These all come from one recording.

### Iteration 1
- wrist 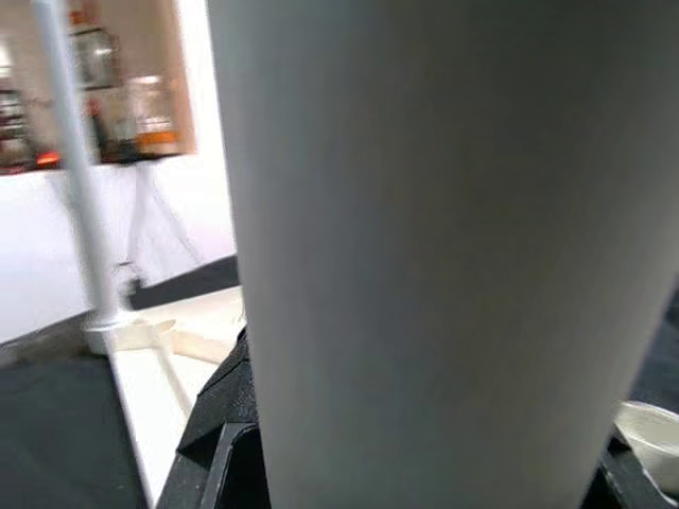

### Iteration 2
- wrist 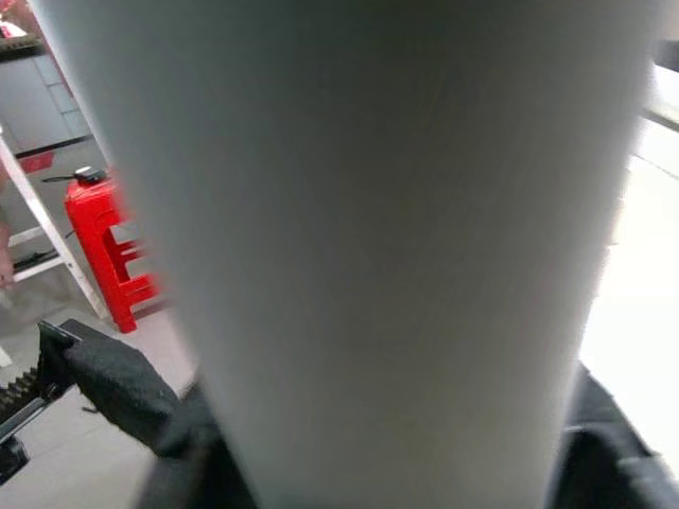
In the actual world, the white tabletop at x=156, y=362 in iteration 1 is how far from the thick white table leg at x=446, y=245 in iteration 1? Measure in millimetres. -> ~493 millimeters
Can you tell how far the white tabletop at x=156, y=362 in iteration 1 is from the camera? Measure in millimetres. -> ~471 millimeters
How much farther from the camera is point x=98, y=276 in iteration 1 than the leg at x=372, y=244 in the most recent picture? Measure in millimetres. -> 464 millimeters
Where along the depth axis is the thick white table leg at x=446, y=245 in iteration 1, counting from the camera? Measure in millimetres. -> ~45 millimeters
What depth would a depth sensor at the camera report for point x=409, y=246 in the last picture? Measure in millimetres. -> ~49 millimeters
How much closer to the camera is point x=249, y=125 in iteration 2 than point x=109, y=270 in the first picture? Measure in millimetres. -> 483 millimeters
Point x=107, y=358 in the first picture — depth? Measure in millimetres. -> ~525 millimeters
